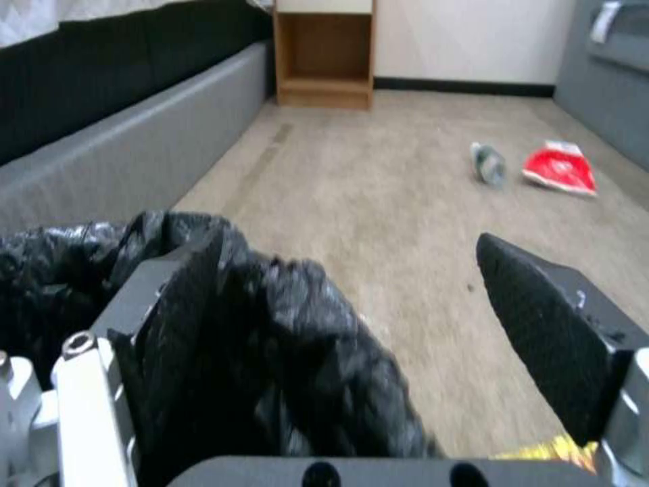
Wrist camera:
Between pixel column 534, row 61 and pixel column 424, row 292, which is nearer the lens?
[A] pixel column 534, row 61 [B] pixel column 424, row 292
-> B
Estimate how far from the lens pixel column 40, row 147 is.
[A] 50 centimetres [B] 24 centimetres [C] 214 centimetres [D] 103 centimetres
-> A
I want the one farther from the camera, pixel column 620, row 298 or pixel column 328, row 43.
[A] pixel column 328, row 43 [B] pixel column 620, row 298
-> A
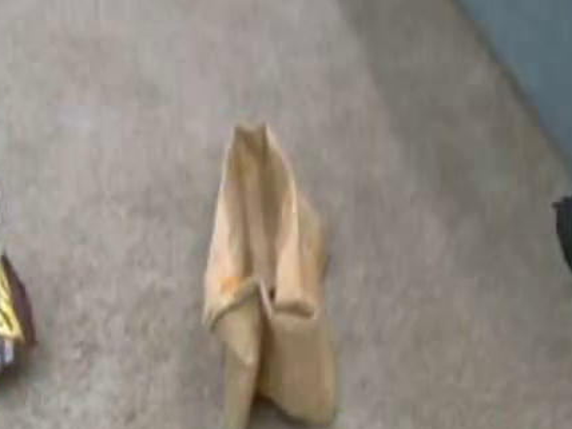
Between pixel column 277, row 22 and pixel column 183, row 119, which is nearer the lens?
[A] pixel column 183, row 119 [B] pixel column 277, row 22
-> A
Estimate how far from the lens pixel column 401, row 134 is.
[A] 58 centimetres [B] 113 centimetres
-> A
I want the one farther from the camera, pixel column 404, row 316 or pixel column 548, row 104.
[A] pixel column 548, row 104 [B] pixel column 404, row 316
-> A
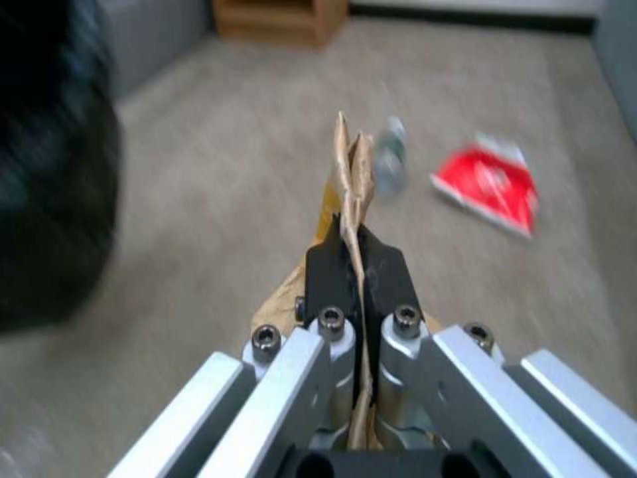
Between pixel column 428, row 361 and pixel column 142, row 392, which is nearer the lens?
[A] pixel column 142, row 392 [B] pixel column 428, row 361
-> B
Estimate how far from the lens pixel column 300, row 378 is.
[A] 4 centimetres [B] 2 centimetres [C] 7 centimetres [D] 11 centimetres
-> C
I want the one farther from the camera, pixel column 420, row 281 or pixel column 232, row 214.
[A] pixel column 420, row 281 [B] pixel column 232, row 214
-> B
